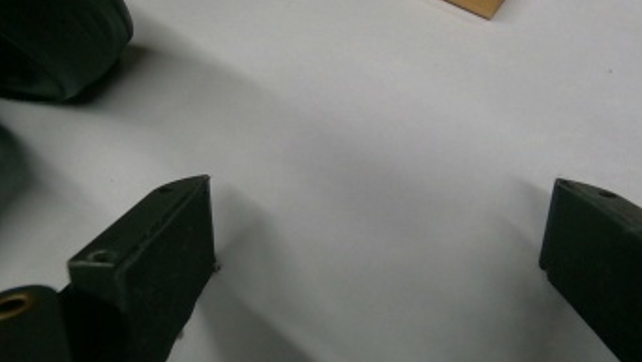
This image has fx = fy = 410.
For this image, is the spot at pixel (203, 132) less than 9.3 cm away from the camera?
Nope
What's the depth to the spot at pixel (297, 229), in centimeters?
I'd estimate 9.8 cm.
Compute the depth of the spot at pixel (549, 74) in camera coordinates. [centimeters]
13.0 cm, roughly.
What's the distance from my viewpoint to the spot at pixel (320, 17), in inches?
The depth is 5.6 in.
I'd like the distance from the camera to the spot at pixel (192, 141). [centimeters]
Its depth is about 12.4 cm.
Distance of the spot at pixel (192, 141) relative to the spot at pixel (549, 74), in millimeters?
It comes to 116 mm.
